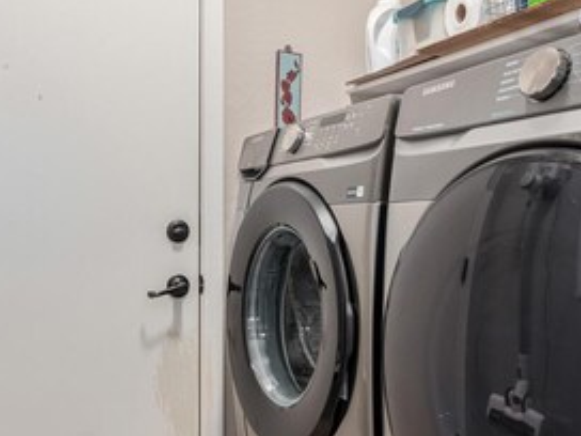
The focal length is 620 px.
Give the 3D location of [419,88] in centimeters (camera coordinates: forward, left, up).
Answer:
(104, -22, 22)

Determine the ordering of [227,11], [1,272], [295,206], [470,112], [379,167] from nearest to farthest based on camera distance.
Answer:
[470,112]
[379,167]
[295,206]
[1,272]
[227,11]

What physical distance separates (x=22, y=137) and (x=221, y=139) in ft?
1.78

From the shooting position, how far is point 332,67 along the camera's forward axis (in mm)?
2100

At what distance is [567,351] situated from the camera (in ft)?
2.31

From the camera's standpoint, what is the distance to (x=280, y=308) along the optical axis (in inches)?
61.1

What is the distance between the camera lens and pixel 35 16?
168 cm

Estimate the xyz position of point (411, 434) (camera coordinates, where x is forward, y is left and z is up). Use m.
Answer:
(0.94, -0.19, -0.33)

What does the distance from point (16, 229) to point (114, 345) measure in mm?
410

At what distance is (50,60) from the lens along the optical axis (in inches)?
67.0

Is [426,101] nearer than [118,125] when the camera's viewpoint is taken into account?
Yes

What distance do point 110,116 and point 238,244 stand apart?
0.54 m

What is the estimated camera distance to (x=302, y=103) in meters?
2.06

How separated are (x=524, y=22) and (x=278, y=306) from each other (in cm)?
86

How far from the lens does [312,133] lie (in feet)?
4.47

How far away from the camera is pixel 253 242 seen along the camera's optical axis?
1509 millimetres

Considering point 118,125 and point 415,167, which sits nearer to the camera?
point 415,167

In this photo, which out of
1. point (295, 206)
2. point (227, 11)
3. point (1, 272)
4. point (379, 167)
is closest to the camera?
point (379, 167)

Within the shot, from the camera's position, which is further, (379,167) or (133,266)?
(133,266)

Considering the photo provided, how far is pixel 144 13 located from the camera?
5.92 ft

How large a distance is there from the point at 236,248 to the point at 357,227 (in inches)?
21.1

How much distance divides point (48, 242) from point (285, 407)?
808 millimetres

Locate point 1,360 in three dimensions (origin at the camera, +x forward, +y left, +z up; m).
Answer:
(1.64, 0.75, -0.37)
